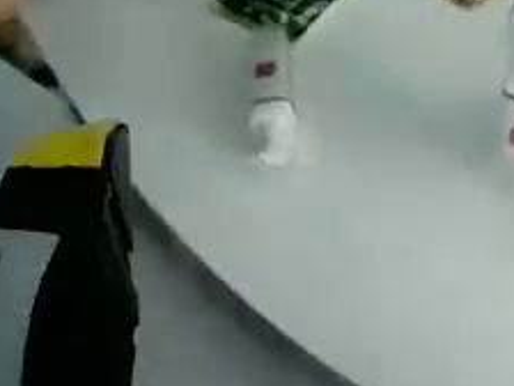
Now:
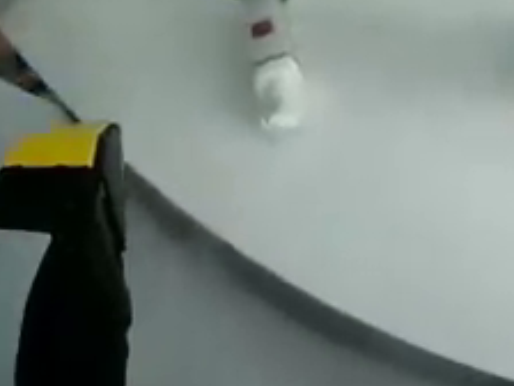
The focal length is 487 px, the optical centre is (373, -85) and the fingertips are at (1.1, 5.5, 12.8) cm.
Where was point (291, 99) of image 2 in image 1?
[282, 141]
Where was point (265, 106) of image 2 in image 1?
[256, 143]
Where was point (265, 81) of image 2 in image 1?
[259, 120]
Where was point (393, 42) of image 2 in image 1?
[386, 102]
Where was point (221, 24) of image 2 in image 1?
[230, 54]
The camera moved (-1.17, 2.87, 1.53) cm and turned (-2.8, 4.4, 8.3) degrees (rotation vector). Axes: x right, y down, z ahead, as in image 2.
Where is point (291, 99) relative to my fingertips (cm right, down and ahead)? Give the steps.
Same point in image 1: (282, 141)
Lens distortion: too large to triangulate
Depth ≈ 25.8 cm
Right of the camera ≈ -4.6 cm
Down from the camera ≈ 10.4 cm
Offset = (right, down, depth) − fingertips = (-4.6, 10.4, 25.8) − (1.1, 5.5, 12.8) = (-5.7, 4.9, 13.0) cm
Between the fingers? no
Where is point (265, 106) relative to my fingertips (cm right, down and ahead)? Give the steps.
Same point in image 1: (256, 143)
Lens distortion: too large to triangulate
Depth ≈ 26.1 cm
Right of the camera ≈ -6.2 cm
Down from the camera ≈ 11.0 cm
Offset = (right, down, depth) − fingertips = (-6.2, 11.0, 26.1) − (1.1, 5.5, 12.8) = (-7.3, 5.5, 13.3) cm
Between the fingers? no
